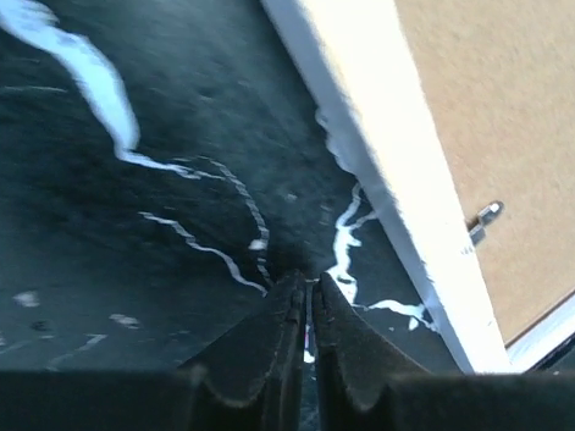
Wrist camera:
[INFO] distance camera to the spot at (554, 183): 0.165m.
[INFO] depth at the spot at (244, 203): 0.125m.
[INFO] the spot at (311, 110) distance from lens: 0.118m.
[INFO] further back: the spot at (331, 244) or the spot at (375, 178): The spot at (331, 244).
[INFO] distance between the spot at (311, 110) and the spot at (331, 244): 0.044m.
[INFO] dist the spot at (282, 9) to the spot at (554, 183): 0.114m.
